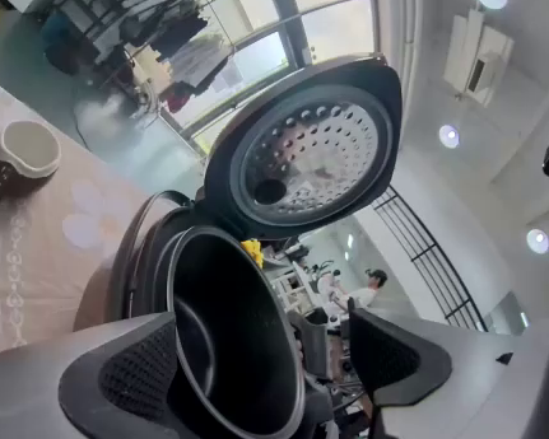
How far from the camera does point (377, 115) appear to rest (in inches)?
7.77

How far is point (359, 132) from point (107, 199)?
1.440 ft

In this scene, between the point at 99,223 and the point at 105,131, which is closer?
the point at 99,223

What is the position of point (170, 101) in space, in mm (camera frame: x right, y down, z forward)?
(-1424, -1648, 2212)

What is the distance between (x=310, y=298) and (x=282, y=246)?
4.576m

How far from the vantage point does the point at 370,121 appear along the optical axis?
0.676 feet

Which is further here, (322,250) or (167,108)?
(322,250)

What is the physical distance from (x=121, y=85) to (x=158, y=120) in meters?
0.838

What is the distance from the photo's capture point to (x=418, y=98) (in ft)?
12.745

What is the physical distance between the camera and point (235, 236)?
30.2 centimetres

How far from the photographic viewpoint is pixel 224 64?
2.059 metres

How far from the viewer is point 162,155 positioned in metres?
2.173

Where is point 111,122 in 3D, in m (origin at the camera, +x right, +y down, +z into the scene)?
(-1.562, -0.944, 1.396)

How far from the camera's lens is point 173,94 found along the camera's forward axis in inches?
85.37

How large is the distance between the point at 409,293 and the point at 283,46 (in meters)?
5.320

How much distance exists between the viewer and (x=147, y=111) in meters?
2.000

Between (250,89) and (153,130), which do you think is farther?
(250,89)

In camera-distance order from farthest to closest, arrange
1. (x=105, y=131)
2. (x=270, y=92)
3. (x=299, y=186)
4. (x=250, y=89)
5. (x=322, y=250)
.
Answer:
(x=322, y=250), (x=250, y=89), (x=105, y=131), (x=299, y=186), (x=270, y=92)

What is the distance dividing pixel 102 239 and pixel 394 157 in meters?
0.473

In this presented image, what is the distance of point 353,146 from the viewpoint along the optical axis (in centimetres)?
23.7

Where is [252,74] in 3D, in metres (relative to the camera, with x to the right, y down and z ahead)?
(-0.333, -2.416, 2.755)

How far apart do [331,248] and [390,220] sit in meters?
3.310

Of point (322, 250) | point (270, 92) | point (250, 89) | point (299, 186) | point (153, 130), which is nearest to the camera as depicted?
point (270, 92)
